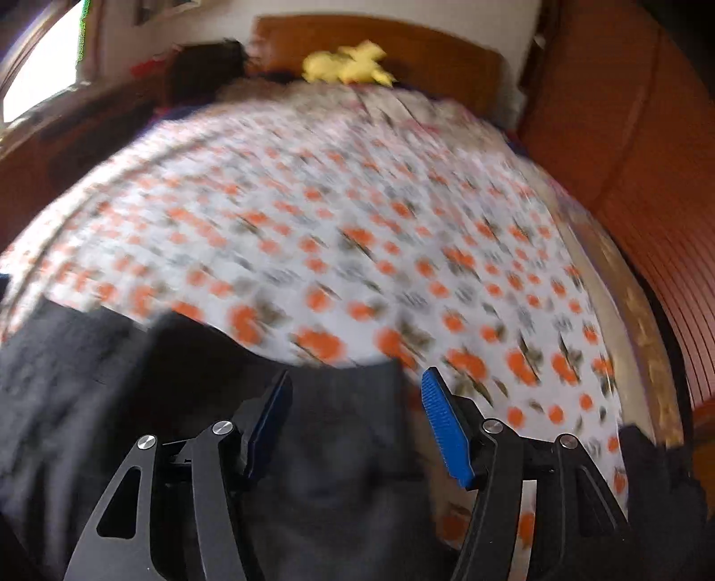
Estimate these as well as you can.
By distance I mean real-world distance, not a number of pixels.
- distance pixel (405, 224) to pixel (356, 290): 15.3 cm
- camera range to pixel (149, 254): 27.9 cm
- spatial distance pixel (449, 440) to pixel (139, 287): 33.7 cm
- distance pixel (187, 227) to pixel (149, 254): 6.6 cm
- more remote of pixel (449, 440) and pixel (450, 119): pixel (450, 119)
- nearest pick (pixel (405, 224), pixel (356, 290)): pixel (356, 290)
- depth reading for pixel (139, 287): 24.5 cm
